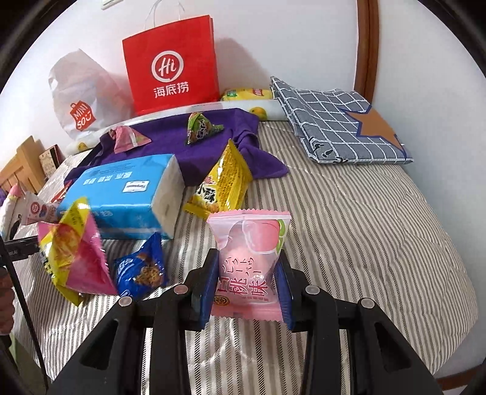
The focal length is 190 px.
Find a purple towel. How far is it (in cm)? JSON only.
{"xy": [167, 133], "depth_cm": 35.4}
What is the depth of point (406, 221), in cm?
18.7
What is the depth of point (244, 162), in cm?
20.7
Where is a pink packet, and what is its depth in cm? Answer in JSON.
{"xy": [250, 238], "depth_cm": 10.1}
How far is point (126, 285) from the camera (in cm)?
12.6
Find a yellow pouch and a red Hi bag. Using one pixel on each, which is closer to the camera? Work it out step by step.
Yellow pouch: at (221, 191), depth ≈ 18.1 cm
Red Hi bag: at (171, 59), depth ≈ 30.6 cm
Compare the depths: 18.1 < 30.6
Answer: yellow pouch
